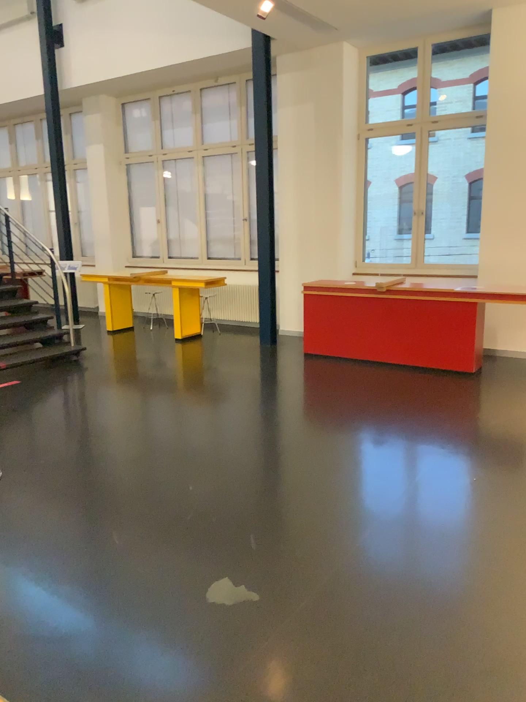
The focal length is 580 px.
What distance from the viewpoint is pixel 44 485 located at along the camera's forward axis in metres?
3.62

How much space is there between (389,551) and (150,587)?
3.72ft

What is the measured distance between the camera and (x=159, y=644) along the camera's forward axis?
2.23 meters

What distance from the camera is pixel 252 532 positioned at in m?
3.03

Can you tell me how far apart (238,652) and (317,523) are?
1.02 meters

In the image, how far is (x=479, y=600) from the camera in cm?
244

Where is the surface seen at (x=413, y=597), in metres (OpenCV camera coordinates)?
(0.64, 1.08, 2.46)

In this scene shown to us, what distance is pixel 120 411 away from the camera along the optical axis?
197 inches

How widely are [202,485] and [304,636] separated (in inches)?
57.5

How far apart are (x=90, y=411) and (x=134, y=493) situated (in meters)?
1.69

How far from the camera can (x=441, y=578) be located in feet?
8.50

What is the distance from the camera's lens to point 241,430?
4.50 meters

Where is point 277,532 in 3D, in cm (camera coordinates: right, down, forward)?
(8, 98, 303)

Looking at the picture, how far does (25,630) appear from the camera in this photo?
2311 millimetres

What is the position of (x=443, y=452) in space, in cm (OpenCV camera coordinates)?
(125, 75, 399)

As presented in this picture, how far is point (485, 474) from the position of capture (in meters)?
3.62

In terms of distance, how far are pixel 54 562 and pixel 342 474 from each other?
1.77 m
